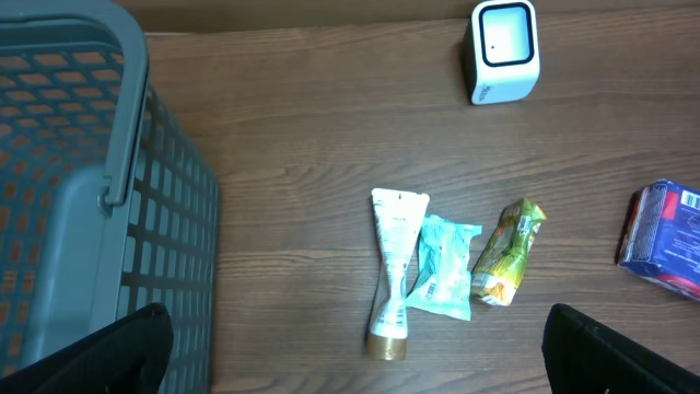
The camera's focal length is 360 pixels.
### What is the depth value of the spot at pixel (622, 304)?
45.8 centimetres

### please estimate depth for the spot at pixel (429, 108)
54.8 centimetres

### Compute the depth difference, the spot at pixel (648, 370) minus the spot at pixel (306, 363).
-39.3 centimetres

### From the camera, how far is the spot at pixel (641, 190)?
48.7 centimetres

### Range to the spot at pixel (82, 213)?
50.5 centimetres

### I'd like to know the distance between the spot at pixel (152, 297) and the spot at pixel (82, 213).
31.3 centimetres

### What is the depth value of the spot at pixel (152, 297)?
29.1 centimetres

